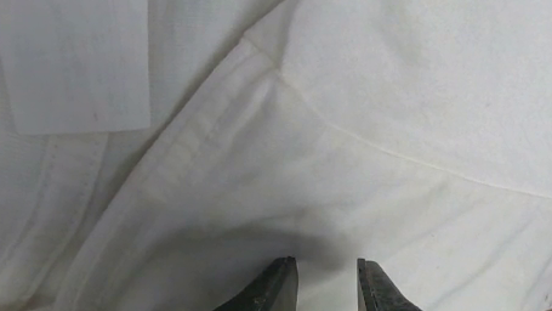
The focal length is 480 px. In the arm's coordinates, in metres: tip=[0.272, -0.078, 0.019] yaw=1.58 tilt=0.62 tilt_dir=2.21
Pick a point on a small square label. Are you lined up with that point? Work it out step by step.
Small square label: at (69, 27)
Spot straight below the gripper: (318, 259)
Error right in the picture ≈ -0.052 m
Error up in the picture ≈ 0.075 m
Picture right, in the arm's axes = (cos(yaw), sin(yaw)) = (cos(1.58), sin(1.58)) = (-0.009, 1.000)
Picture up, in the arm's axes = (-sin(yaw), cos(yaw)) = (-1.000, -0.009)
Move = error right × picture right + error up × picture up = -0.052 × (-0.009, 1.000) + 0.075 × (-1.000, -0.009) = (-0.075, -0.053) m
Target = tip + move = (0.272, -0.078) + (-0.075, -0.053) = (0.197, -0.131) m
Length of the move = √((-0.075)² + (-0.053)²) = 0.092 m
Lined up (within 0.02 m)? 0.092 ≥ 0.02, so no
